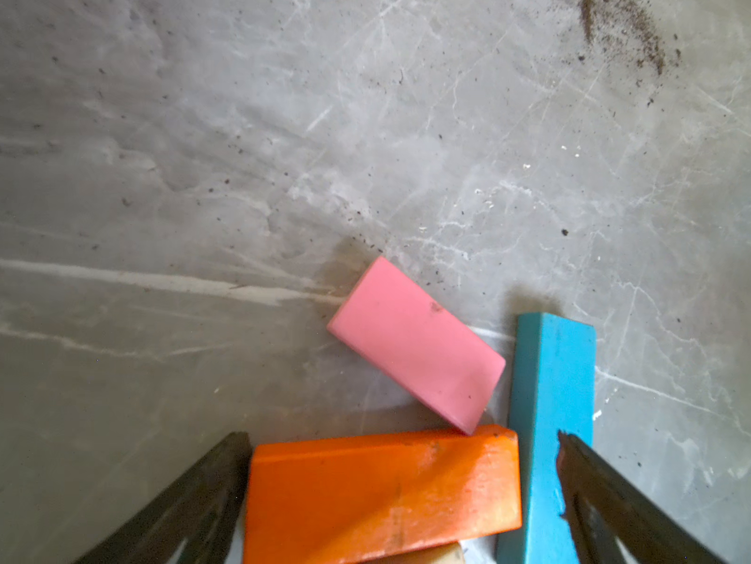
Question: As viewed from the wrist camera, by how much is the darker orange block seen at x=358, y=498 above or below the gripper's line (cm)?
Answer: Down by 0.6 cm.

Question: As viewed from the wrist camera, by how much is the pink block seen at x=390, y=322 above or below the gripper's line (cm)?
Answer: Up by 2.7 cm.

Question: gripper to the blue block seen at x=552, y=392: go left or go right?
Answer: Right.

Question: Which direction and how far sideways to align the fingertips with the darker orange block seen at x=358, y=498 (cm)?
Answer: Left by 1.1 cm.

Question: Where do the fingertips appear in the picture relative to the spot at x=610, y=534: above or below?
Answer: Above.

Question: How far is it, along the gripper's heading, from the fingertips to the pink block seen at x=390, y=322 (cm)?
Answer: 2.5 cm.

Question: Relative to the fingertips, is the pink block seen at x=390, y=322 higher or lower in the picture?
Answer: Higher.

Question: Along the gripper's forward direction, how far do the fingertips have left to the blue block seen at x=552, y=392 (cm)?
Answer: 2.6 cm.

